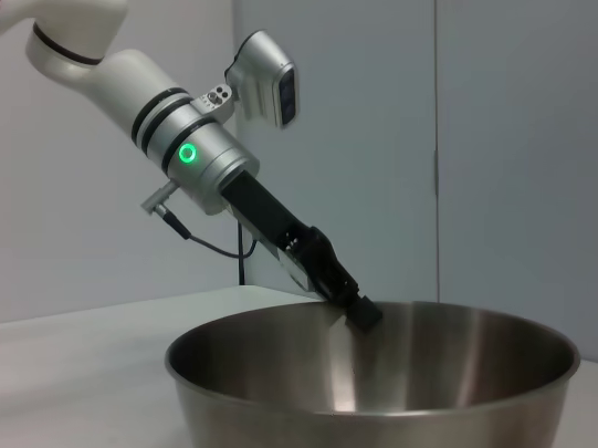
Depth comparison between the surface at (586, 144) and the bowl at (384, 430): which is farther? The surface at (586, 144).
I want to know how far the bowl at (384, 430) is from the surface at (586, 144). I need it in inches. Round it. 17 inches.
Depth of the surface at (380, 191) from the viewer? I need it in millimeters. 798 millimeters.
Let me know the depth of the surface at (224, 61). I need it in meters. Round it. 0.99 meters.
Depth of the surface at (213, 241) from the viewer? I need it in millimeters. 1004 millimeters.
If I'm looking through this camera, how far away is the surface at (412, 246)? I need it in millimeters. 768 millimeters.
